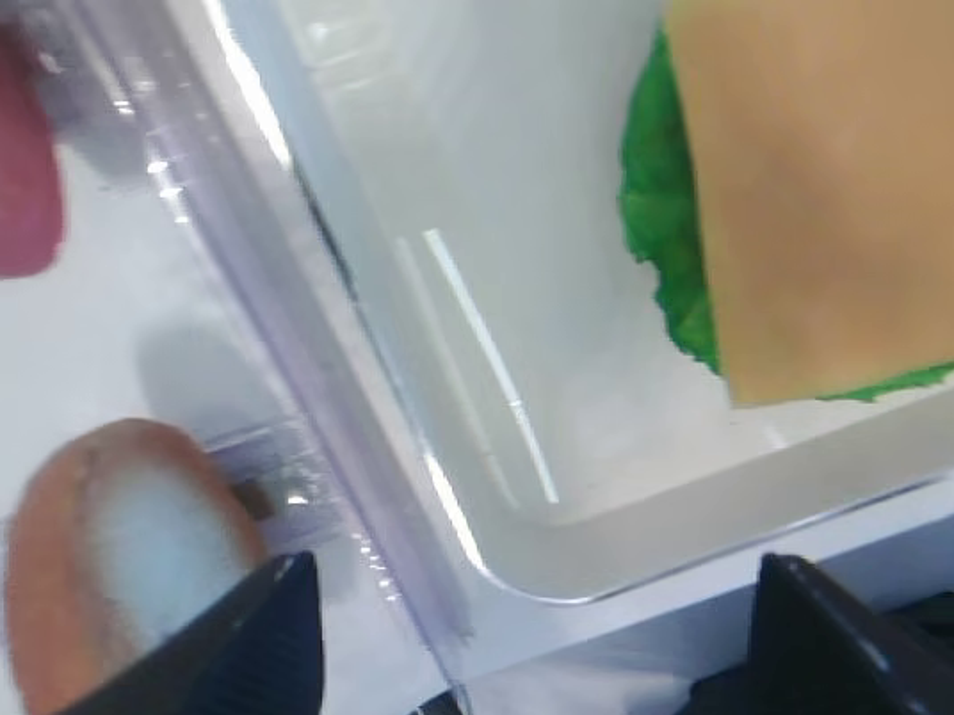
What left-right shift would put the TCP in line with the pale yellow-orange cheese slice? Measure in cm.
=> Right: 7.3 cm
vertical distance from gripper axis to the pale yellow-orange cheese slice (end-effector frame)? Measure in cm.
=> Up: 5.0 cm
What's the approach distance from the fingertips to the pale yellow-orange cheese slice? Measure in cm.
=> Approx. 7.9 cm
